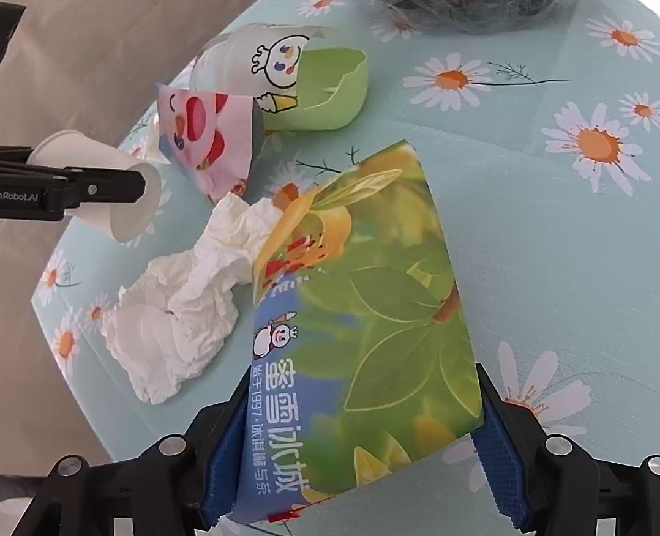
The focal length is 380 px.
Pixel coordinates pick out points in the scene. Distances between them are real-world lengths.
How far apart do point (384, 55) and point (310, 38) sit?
99 mm

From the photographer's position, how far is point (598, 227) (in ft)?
0.476

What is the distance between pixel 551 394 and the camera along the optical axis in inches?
5.02

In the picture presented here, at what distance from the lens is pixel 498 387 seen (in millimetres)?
138

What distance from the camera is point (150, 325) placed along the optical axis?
0.679 feet

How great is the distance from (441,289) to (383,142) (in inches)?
5.51

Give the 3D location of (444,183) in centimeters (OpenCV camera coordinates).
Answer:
(5.9, -4.4, 18.7)

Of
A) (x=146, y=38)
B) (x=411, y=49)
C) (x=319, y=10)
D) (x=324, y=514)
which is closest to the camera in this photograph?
(x=324, y=514)

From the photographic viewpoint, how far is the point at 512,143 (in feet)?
0.596

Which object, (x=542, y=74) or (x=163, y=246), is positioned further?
(x=163, y=246)

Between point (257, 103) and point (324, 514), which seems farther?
point (257, 103)

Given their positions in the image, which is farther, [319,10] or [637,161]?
[319,10]

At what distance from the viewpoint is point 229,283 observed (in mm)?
193

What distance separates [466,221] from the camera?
174 millimetres

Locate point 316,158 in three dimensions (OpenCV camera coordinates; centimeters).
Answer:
(-0.9, -6.9, 23.1)

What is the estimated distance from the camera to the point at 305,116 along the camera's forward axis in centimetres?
20.0

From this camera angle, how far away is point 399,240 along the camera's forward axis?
0.109 metres

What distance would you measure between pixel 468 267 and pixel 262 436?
12.0 centimetres

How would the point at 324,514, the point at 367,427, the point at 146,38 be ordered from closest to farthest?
the point at 367,427, the point at 324,514, the point at 146,38

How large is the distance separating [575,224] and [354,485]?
15.0 cm

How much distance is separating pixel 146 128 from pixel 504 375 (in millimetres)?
405

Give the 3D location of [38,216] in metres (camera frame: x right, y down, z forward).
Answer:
(-0.140, -0.025, 0.139)

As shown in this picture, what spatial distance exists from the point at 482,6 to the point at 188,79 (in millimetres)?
320
